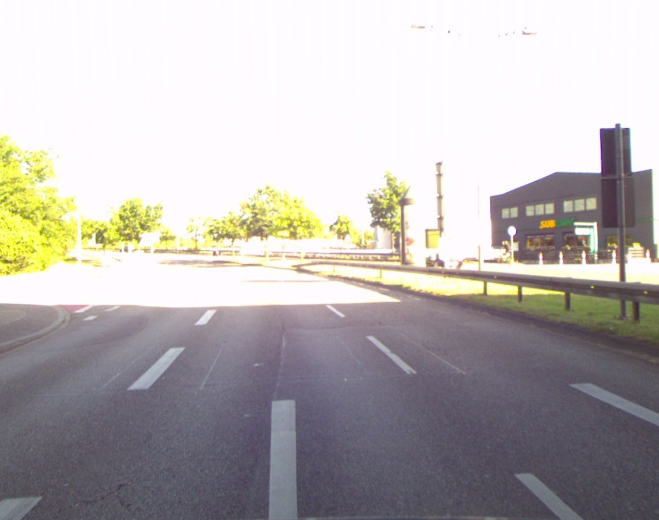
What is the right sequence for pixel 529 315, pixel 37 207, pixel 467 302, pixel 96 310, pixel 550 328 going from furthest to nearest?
pixel 37 207 → pixel 96 310 → pixel 467 302 → pixel 529 315 → pixel 550 328

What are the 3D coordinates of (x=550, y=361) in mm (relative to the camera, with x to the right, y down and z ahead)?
(3092, 1435, 7631)

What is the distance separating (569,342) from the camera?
29.2 ft

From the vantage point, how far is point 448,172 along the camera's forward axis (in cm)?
2425

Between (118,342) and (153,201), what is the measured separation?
157 feet

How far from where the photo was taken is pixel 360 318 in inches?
512

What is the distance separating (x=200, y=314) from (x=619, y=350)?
35.8ft

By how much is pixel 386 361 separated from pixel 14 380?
5.52 meters

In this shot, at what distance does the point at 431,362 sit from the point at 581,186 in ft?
150

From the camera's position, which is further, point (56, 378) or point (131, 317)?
point (131, 317)

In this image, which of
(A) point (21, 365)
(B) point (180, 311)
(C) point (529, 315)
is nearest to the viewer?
(A) point (21, 365)

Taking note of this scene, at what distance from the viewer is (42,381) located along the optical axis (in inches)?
293

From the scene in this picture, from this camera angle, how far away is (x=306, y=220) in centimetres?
5225

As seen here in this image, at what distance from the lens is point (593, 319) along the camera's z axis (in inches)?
391

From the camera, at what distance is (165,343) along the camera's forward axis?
10.3 metres

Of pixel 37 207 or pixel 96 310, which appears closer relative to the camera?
pixel 96 310

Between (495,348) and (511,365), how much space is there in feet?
4.48

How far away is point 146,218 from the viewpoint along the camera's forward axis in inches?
2151

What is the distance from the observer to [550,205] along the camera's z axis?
51.0 meters

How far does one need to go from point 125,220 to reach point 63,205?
6497 millimetres

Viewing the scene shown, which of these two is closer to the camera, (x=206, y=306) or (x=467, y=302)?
(x=467, y=302)

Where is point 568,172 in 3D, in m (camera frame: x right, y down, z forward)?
(21.59, -7.96, 48.91)

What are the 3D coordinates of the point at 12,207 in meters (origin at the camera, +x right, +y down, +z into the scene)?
(-30.76, -5.14, 50.20)
